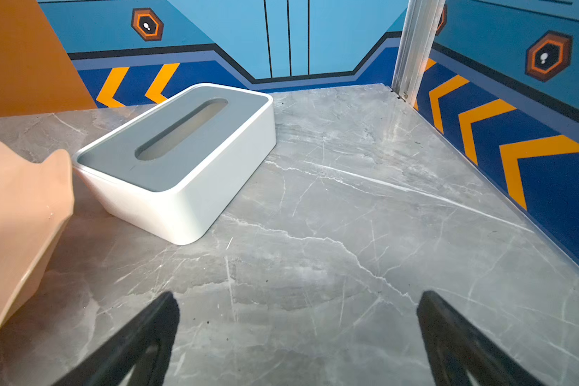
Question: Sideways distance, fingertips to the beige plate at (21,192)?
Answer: Left by 0.26 m.

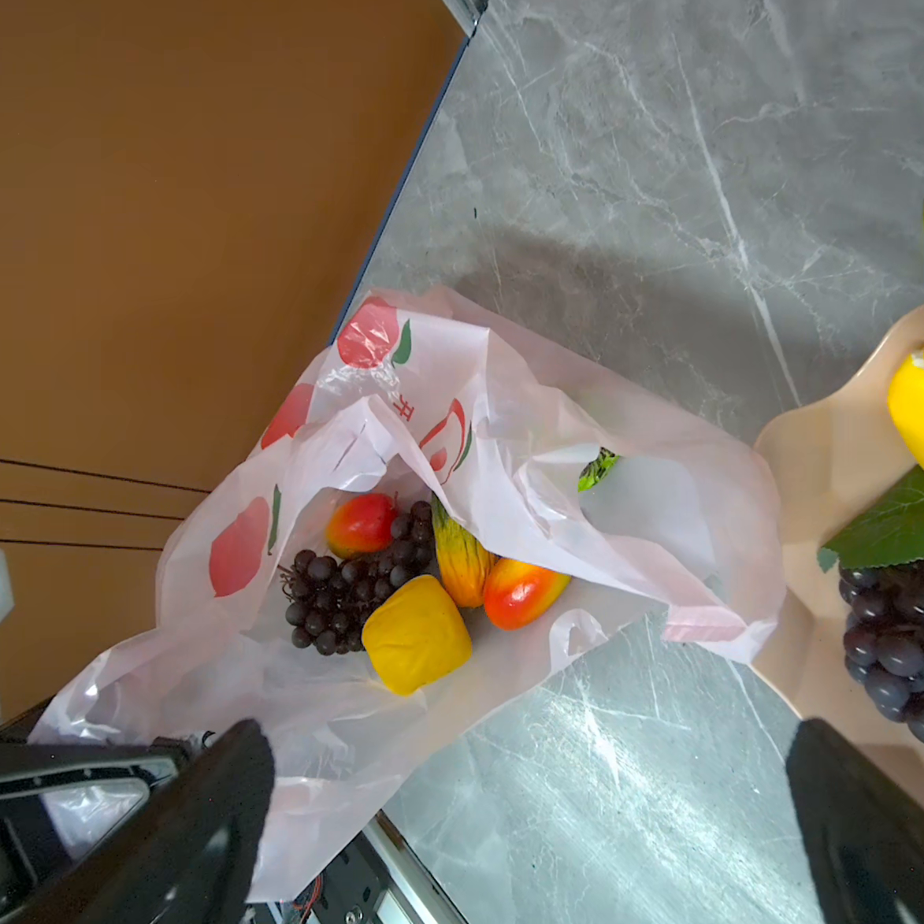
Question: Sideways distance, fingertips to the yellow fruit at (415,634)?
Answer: Left by 0.09 m.

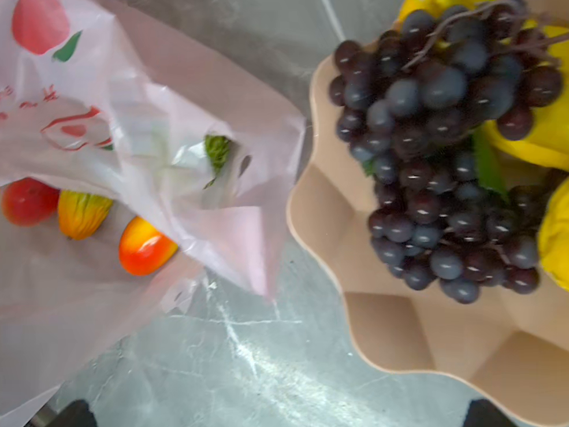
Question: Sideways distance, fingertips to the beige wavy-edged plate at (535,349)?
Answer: Right by 0.15 m.

